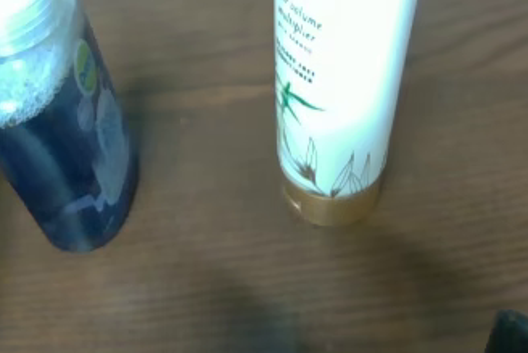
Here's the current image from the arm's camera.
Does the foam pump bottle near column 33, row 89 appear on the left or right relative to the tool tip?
Left.
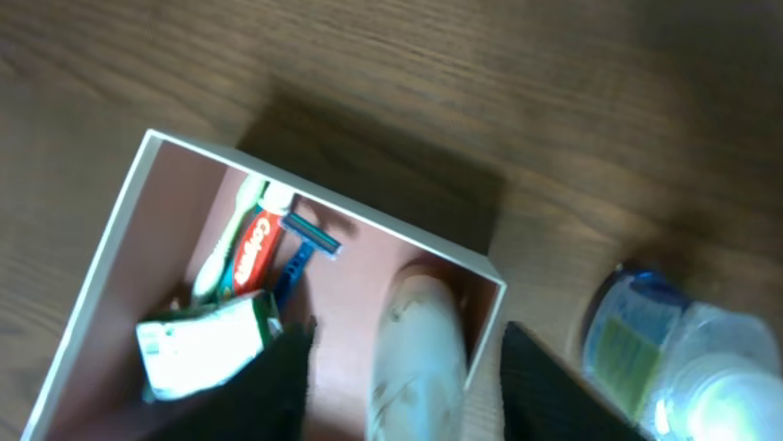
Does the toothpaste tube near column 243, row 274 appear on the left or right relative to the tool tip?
Left.
